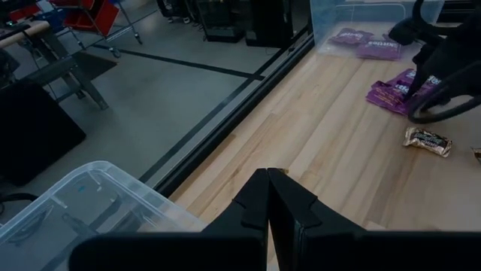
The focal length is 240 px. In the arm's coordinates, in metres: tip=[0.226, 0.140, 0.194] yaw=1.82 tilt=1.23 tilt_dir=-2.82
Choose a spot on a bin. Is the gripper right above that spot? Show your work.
Bin: at (68, 203)
Spot straight below the gripper: below the image
Error right in the image ≈ -0.194 m
Error up in the image ≈ 0.062 m
Image right, in the arm's axes = (cos(yaw), sin(yaw)) = (cos(1.82), sin(1.82)) = (-0.247, 0.969)
Image up, in the arm's axes = (-sin(yaw), cos(yaw)) = (-0.969, -0.247)
Move = error right × image right + error up × image up = -0.194 × (-0.247, 0.969) + 0.062 × (-0.969, -0.247) = (-0.012, -0.203) m
New position = tip + move = (0.226, 0.140) + (-0.012, -0.203) = (0.214, -0.063) m
Length of the move = √((-0.012)² + (-0.203)²) = 0.203 m
Lined up (within 0.02 m)? 0.203 ≥ 0.02, so no
